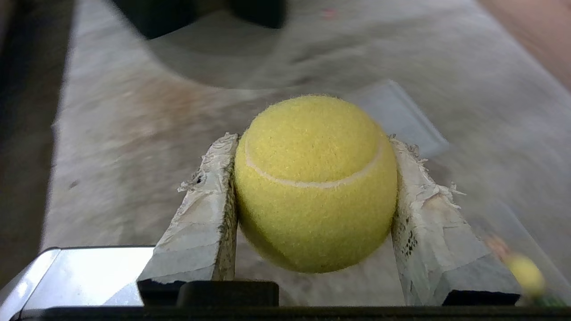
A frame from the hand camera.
Could you estimate how far pixel (299, 54) is from the camera? roughly 38.3 inches
What's the distance from my viewpoint to the carpet seen at (134, 125)? roughly 35.5 inches
Guess how far pixel (264, 23) is from the lens. roughly 41.2 inches
Which one is deeper in the image, pixel (500, 71) or pixel (172, 22)? pixel (172, 22)
Could you estimate how far pixel (88, 115) is from the camera? roughly 37.1 inches
So how far is pixel (264, 23) from the carpet seen at (134, 125)? roughly 22.7 inches
